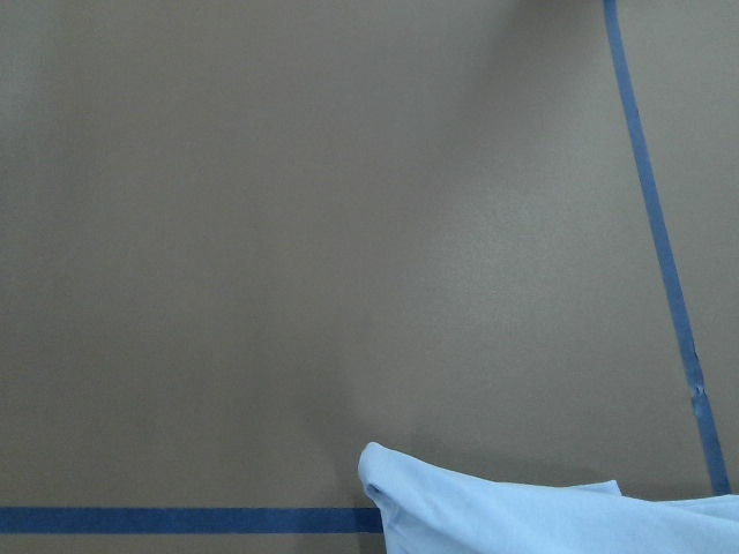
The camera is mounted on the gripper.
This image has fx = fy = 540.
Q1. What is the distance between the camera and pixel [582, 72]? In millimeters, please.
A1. Depth: 352 mm.

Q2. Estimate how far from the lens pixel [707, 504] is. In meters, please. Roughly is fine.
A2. Around 0.25 m.

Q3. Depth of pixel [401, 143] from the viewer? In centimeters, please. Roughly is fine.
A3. Its depth is about 31 cm.

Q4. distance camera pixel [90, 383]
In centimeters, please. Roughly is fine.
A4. Looks like 24 cm.

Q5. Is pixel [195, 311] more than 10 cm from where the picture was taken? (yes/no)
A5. yes

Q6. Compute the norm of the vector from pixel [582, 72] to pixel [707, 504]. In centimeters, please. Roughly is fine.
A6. About 26 cm, straight-line.

